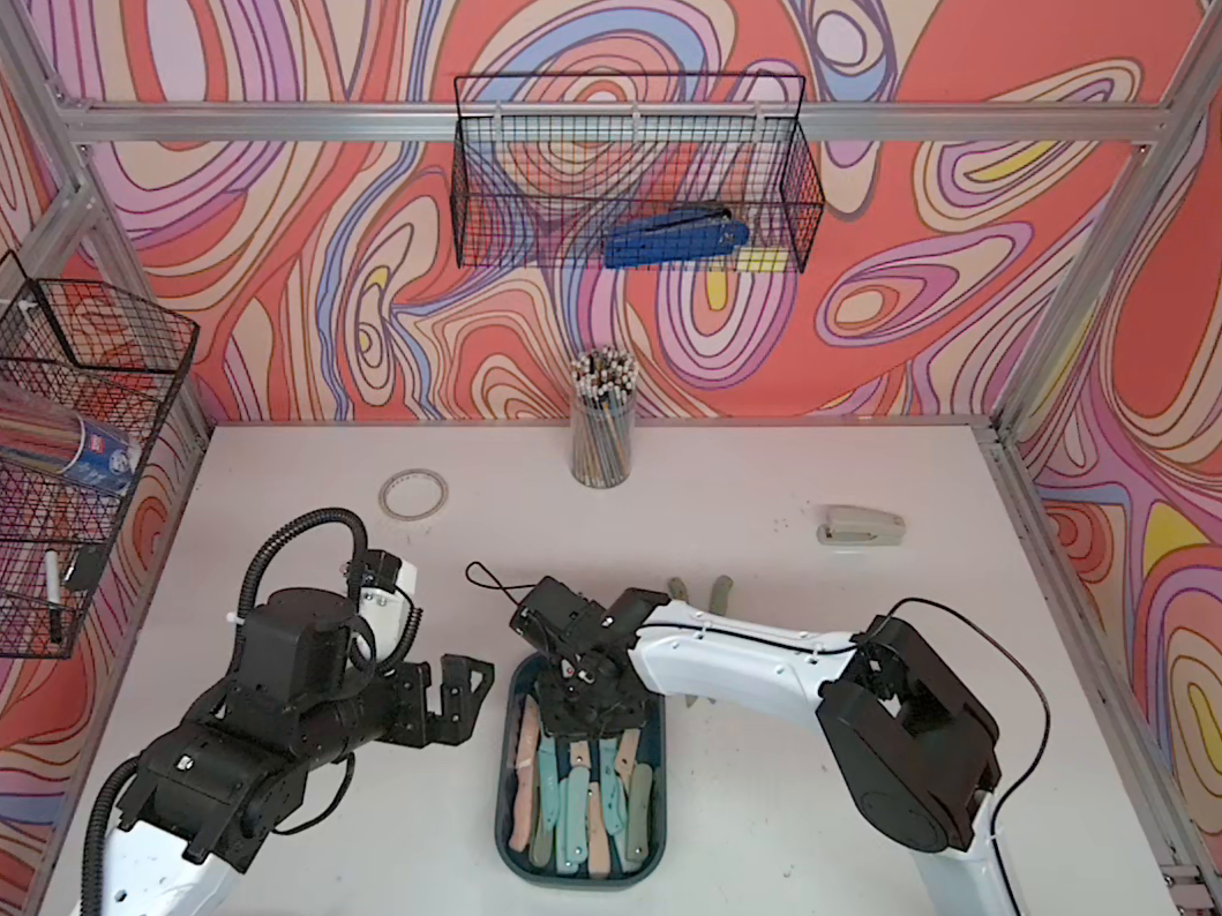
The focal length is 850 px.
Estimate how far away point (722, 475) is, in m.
1.170
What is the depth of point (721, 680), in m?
0.612
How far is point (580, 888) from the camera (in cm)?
82.3
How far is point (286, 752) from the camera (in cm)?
53.0
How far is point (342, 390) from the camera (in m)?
1.220
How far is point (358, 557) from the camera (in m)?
0.604
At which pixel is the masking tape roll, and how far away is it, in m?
(445, 494), 1.147 m
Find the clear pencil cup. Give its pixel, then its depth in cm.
(604, 383), 102.3 cm
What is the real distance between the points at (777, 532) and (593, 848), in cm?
47.8
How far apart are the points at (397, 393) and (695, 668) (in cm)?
74.4
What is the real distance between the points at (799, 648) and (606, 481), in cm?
59.4
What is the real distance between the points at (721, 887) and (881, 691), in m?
0.354
